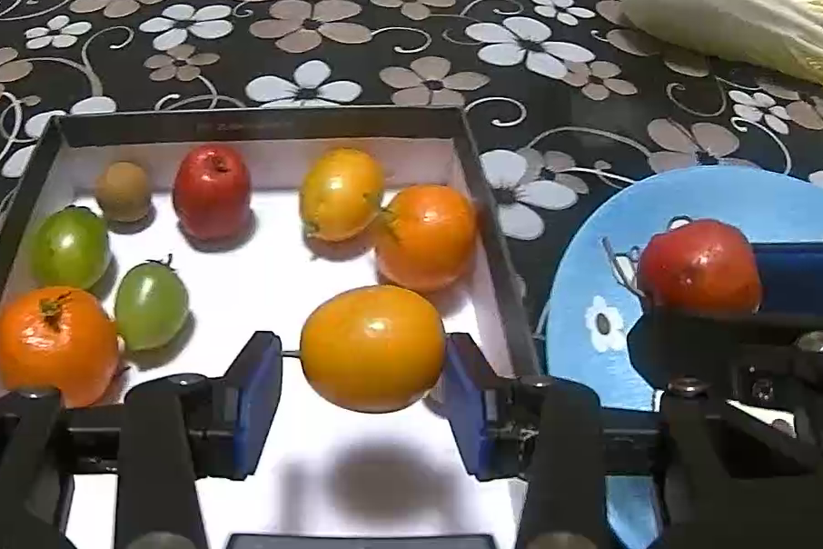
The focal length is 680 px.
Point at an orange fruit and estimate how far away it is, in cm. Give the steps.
Position in the image: (427, 224)
Opposite edges: (375, 239), (476, 239)
Size in the image = 476 − 375 = 101 px
Physical size ≈ 3.6 cm
Distance = focal length × physical size / size in the image = 680 × 3.6 / 101 = 24.2 cm
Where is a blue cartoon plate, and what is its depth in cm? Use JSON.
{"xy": [775, 208], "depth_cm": 26.4}
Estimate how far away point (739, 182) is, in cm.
26.6
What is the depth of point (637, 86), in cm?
37.5
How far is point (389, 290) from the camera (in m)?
0.15
